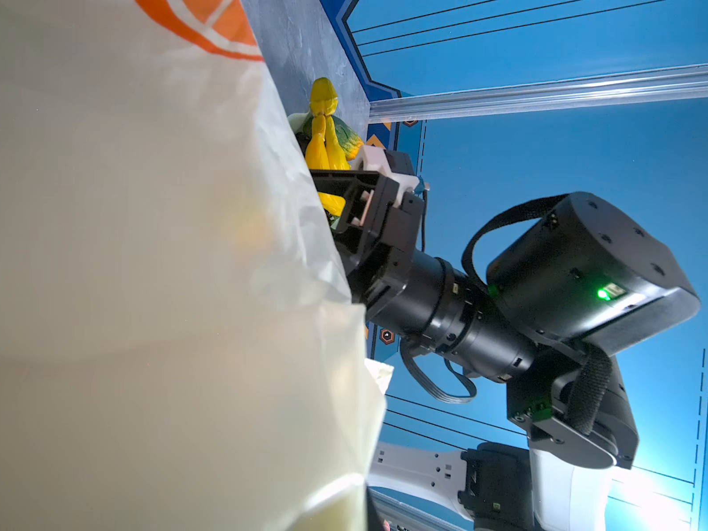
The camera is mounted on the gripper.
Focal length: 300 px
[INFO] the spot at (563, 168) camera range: 735 mm.
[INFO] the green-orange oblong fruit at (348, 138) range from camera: 444 mm.
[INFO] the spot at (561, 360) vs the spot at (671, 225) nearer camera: The spot at (561, 360).
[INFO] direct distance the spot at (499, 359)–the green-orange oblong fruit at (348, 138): 358 mm.
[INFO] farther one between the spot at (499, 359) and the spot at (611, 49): The spot at (611, 49).
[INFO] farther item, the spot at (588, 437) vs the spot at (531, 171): The spot at (531, 171).
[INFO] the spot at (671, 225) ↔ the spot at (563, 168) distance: 226 mm.
